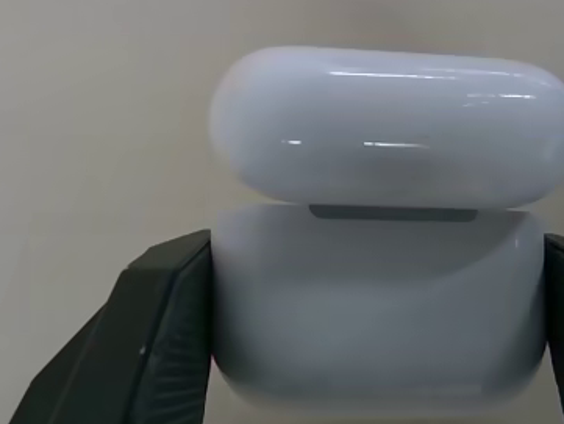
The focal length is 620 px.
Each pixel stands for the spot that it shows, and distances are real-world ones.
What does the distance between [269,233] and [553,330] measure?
43 millimetres

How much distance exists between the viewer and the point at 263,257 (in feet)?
0.275

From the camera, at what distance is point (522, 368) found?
84mm

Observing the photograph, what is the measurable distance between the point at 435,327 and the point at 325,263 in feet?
0.057

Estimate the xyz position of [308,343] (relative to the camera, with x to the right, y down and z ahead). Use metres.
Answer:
(0.004, 0.018, 0.084)

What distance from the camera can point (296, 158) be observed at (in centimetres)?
7.6

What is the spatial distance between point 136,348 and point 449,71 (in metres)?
0.050

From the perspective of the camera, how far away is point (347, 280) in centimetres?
8.3

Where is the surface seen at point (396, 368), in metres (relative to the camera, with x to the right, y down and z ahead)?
(0.015, 0.021, 0.083)

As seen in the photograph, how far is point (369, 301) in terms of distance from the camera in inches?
3.28

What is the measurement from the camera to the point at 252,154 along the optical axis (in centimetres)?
7.8

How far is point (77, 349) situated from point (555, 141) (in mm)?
62

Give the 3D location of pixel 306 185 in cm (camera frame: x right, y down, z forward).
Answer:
(0.3, -0.3, 7.8)

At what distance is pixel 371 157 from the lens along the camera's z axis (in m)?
0.075

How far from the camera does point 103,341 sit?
6.8 cm

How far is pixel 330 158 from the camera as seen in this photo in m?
0.076

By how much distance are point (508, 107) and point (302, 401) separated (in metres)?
0.048
